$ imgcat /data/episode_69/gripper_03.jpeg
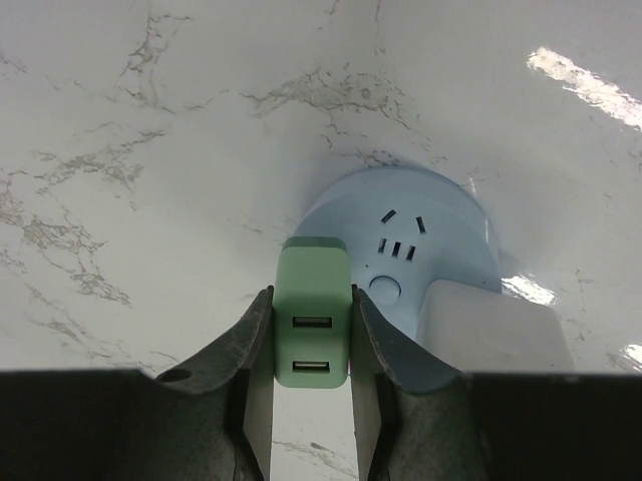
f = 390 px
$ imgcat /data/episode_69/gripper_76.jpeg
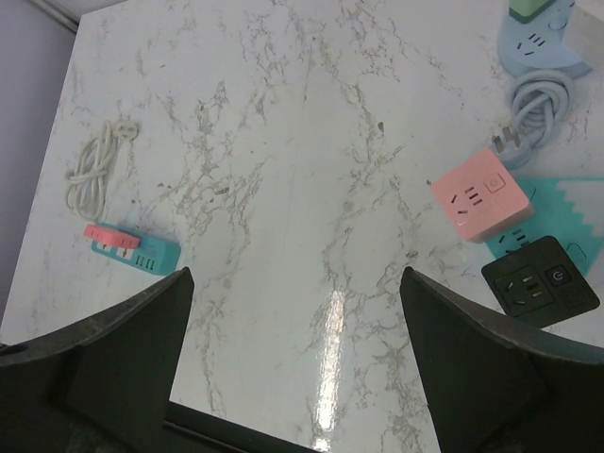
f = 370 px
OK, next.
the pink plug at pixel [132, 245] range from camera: 0.529 m.
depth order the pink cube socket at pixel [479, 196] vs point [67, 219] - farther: Point [67, 219].
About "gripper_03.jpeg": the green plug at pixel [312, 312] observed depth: 0.126 m.
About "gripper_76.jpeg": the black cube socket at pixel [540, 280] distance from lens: 0.273 m.
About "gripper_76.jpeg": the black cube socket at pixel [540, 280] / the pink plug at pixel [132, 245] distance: 0.492 m.
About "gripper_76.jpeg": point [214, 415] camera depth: 0.469 m.
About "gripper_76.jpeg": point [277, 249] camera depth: 0.479 m.
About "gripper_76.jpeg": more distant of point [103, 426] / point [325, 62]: Point [325, 62].
